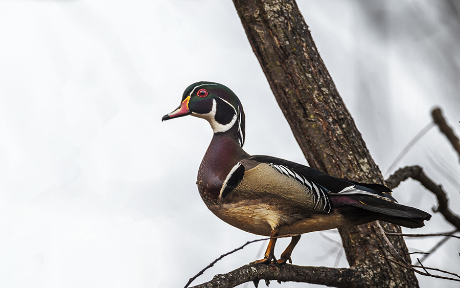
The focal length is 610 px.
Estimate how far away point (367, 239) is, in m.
1.223
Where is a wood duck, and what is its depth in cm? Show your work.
Pixel: (276, 181)
Endpoints: (161, 120), (419, 226)
Size in pixels = sqrt((419 - 161)^2 + (226 - 120)^2) = 279 px
Actual size ≈ 43.0 cm
Distance = focal length * actual size / size in pixels = 610 * 43.0 / 279 = 94.0 cm
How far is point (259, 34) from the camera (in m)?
1.258
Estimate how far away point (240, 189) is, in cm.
93.0
